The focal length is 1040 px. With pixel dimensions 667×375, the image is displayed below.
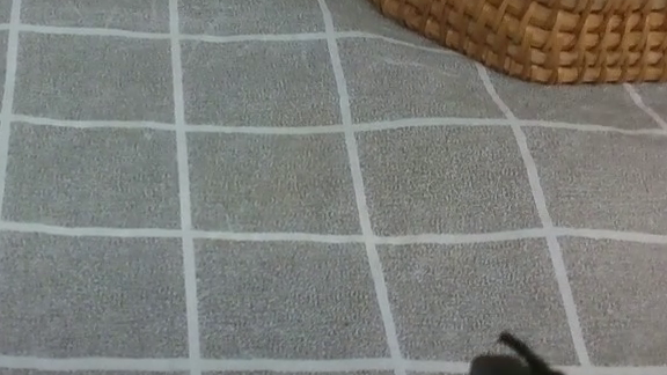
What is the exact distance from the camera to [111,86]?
0.971ft

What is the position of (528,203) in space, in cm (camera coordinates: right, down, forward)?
(5.4, 0.4, 29.9)

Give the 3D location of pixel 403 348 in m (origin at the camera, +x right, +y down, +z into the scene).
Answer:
(0.016, 0.039, 0.254)

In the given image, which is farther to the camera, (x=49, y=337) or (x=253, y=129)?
(x=253, y=129)

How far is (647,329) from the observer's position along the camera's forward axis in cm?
27.7

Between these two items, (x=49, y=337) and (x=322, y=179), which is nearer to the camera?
(x=49, y=337)

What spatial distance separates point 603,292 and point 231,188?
0.10 meters

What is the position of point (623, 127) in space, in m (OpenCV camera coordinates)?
(0.087, -0.018, 0.331)

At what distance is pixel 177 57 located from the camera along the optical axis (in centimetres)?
31.2

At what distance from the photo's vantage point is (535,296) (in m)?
0.28

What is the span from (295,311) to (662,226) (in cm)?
11.3

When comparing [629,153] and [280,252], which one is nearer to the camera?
[280,252]

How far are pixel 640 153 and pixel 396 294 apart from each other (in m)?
0.10

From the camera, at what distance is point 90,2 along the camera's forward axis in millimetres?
322

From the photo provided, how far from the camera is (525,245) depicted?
287mm

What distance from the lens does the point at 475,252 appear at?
0.923 ft

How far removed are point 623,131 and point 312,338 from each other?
5.24 inches

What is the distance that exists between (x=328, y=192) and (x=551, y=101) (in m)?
0.09

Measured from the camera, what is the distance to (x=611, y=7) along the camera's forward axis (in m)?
0.32

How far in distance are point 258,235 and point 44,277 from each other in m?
0.06

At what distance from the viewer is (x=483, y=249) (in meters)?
0.28
